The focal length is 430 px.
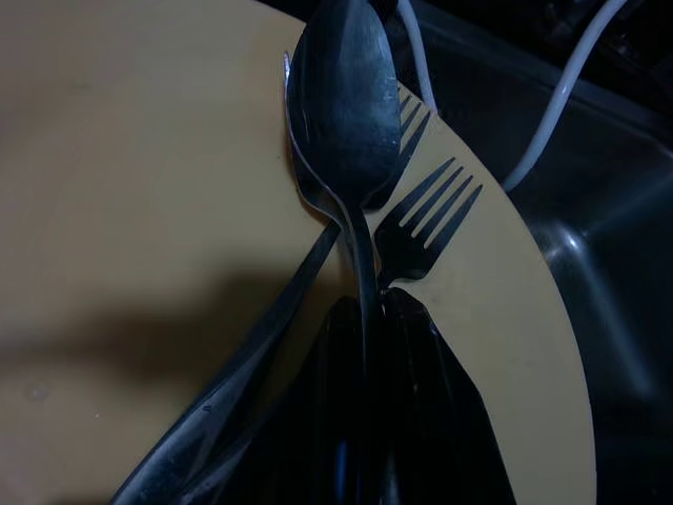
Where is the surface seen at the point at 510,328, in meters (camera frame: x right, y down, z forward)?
(0.058, 0.027, 0.144)

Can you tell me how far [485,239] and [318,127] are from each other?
79 millimetres

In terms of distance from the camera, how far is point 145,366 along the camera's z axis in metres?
0.096

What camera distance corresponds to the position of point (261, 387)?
0.096m

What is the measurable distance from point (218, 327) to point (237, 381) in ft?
0.059

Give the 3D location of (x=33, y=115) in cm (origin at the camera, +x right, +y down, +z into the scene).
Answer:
(-8.0, -3.5, 11.0)

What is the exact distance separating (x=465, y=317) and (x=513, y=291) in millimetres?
23

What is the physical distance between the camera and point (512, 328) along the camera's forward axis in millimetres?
145

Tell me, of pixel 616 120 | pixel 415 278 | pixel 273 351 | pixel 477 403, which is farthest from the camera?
pixel 616 120

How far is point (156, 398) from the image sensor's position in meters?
0.094

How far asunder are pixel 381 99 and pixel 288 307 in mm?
63

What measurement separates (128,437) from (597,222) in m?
0.668

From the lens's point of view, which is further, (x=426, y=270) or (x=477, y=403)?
(x=426, y=270)

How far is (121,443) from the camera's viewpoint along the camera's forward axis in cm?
8.8

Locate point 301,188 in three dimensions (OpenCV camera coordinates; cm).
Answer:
(-1.1, -1.8, 12.5)

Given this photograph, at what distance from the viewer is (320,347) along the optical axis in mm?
81

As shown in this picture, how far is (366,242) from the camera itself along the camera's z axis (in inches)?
4.42

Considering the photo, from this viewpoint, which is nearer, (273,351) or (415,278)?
(273,351)

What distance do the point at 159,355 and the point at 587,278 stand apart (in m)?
0.647

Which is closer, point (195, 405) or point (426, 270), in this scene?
point (195, 405)

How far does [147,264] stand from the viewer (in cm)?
10.8

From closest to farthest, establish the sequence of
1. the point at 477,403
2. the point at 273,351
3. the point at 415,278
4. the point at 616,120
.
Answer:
the point at 477,403 < the point at 273,351 < the point at 415,278 < the point at 616,120

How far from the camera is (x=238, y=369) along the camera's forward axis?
96mm
